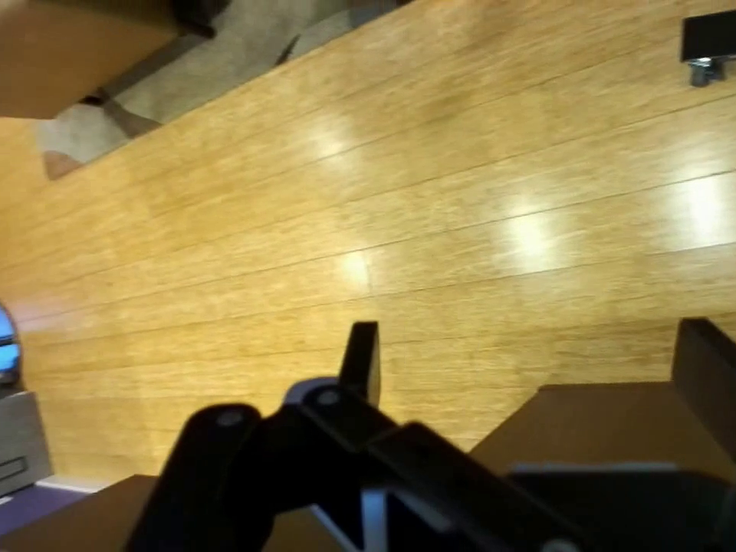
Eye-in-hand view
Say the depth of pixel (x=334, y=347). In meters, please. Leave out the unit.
1.52
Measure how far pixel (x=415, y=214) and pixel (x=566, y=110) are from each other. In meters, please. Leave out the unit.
0.40
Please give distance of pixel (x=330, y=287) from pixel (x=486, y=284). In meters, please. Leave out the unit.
0.45
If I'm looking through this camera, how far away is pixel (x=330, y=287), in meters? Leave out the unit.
1.49
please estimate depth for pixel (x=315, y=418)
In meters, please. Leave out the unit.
0.11
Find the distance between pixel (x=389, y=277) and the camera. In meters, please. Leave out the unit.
1.37
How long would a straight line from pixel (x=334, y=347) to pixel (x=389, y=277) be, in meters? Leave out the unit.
0.28
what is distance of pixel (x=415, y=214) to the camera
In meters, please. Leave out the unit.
1.29
